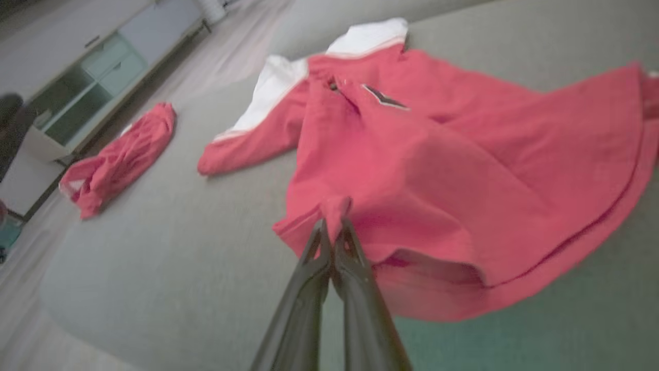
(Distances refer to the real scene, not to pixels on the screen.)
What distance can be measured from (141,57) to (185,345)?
2.71 meters

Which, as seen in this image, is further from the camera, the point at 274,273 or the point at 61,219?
the point at 61,219

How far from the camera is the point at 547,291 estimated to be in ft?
0.46

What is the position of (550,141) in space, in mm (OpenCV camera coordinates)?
(131, -38, 146)

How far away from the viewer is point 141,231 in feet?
1.07

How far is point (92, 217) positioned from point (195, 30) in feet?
10.70

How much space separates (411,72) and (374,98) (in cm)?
10.0

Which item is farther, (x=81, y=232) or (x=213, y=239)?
(x=81, y=232)

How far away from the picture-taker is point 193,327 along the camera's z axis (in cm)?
23.1

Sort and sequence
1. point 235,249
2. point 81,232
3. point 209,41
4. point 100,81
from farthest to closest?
1. point 209,41
2. point 100,81
3. point 81,232
4. point 235,249

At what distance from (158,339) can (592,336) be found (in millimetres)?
336

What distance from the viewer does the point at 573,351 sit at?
124 mm

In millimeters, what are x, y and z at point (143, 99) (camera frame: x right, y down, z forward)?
(-1636, -935, 2178)

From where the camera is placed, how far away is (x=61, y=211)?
156.6 centimetres

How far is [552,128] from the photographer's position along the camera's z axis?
14.8cm

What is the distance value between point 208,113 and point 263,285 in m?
0.36

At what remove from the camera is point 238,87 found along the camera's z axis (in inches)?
18.12

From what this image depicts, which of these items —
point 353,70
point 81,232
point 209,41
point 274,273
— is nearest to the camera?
point 274,273

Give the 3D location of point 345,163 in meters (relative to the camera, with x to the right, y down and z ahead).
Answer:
(0.010, -0.029, 0.171)

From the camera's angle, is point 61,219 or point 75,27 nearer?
point 61,219

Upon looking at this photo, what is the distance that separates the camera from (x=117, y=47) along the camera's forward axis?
1891 mm

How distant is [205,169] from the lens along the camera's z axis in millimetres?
305

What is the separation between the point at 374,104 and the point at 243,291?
187 millimetres
